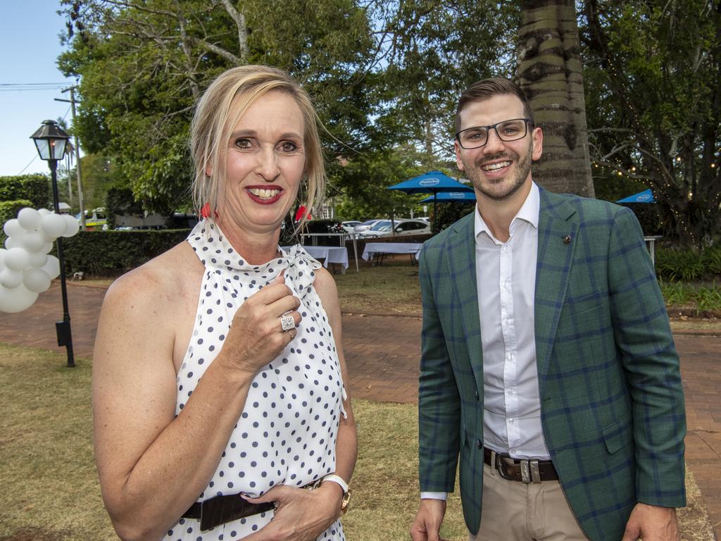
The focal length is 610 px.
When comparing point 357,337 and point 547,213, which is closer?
point 547,213

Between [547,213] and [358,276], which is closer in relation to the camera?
[547,213]

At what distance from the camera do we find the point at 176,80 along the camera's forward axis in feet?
55.8

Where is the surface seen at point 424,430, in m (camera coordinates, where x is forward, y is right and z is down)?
(2.36, 0.25, 0.62)

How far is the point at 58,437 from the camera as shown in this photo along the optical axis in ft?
17.5

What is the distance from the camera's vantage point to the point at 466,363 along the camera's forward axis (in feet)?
7.09

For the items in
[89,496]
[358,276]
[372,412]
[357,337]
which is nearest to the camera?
[89,496]

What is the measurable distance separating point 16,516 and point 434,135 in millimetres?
32210

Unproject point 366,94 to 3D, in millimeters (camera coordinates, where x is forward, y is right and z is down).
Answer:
(15312, 150, -4431)

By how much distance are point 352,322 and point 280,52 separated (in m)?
5.38

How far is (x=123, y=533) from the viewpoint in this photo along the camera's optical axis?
1.45m

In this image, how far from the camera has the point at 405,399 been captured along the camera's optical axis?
236 inches

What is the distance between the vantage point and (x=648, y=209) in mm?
22141

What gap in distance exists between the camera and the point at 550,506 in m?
2.02

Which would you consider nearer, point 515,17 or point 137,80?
point 515,17

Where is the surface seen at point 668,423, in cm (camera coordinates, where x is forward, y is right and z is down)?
(187, 94, 47)

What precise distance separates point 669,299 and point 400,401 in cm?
673

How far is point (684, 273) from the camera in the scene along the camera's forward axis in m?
12.7

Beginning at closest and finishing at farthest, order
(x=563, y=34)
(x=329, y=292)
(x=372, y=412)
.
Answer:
(x=329, y=292) → (x=372, y=412) → (x=563, y=34)

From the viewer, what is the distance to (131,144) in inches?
729

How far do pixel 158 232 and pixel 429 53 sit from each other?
10.6 meters

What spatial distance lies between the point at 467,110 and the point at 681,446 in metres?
1.33

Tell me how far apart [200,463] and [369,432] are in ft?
12.6
